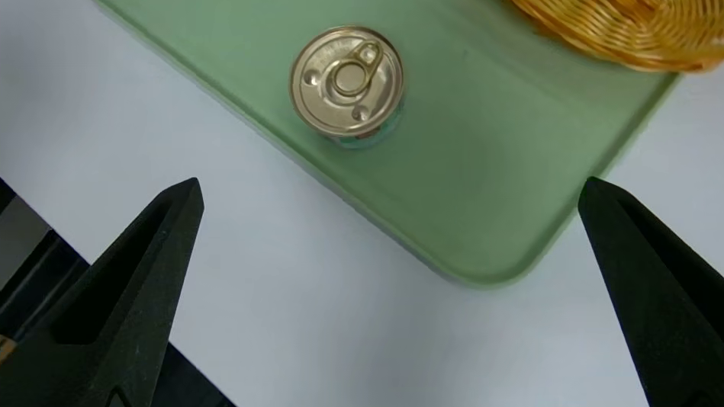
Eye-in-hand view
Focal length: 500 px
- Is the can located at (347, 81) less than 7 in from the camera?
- No.
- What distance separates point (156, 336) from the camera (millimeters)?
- Maybe 89 mm.
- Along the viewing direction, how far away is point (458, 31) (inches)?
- I'd say 12.4 in.
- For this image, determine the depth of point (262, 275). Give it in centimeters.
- Around 30.8 cm.
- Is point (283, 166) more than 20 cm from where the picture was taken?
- Yes.
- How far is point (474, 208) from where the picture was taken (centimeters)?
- Maybe 29.5 cm.
